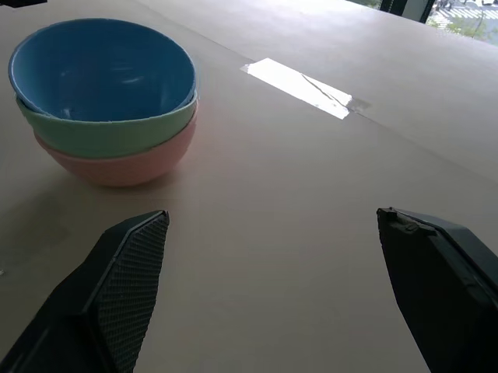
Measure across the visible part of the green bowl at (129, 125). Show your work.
Physical size ≈ 10.3 cm
Edge pixels: (33, 128), (187, 124)
Size in pixels = √((187 − 33)² + (128 − 124)²) = 154 px
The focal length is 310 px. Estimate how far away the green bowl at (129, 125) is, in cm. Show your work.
Depth = focal length × physical size / size in pixels = 310 × 10.3 / 154 = 20.7 cm
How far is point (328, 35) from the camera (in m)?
0.575
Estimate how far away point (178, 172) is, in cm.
28.7
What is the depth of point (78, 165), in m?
0.220
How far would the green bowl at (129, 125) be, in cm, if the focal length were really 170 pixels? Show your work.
Depth = focal length × physical size / size in pixels = 170 × 10.3 / 154 = 11.4 cm
